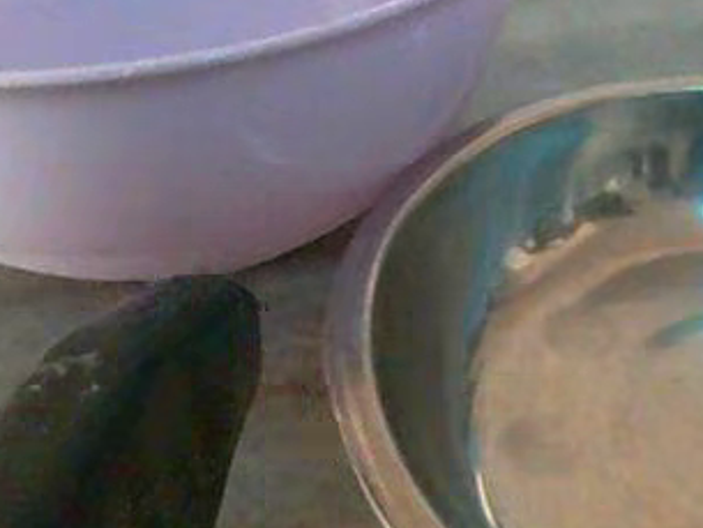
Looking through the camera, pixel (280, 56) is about 13 centimetres away.
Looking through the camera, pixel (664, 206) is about 18 centimetres away.
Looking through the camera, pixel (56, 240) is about 15 centimetres away.
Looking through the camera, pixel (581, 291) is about 17 centimetres away.
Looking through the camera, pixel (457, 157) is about 17 centimetres away.
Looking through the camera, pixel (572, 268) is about 17 centimetres away.
